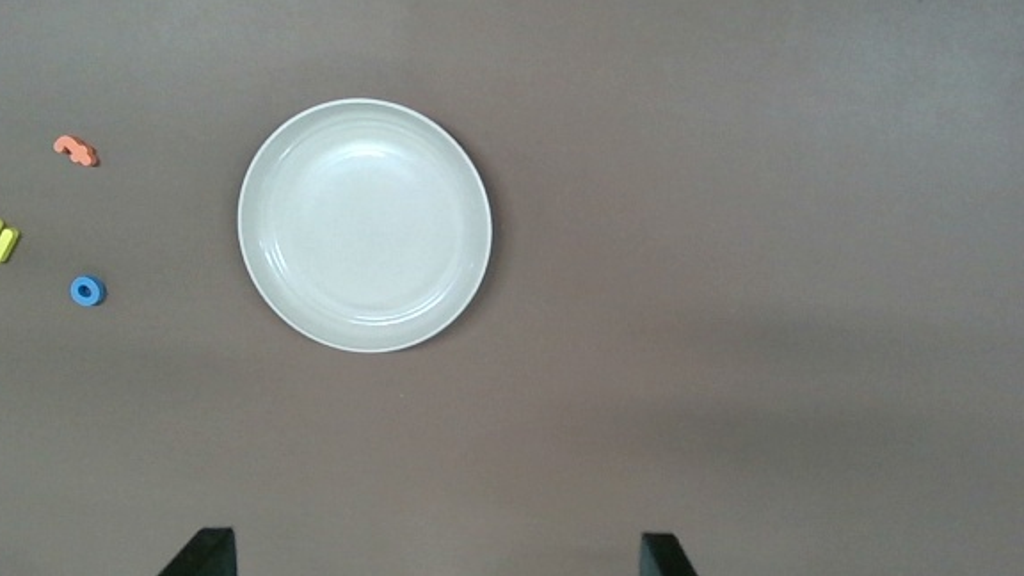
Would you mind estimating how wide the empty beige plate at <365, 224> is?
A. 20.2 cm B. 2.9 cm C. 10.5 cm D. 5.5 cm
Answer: A.
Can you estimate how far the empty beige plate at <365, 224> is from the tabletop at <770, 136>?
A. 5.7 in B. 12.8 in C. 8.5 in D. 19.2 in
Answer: B.
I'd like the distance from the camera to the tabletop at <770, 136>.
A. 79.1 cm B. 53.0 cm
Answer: B.
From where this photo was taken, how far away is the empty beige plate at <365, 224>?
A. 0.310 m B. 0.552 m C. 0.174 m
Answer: B.
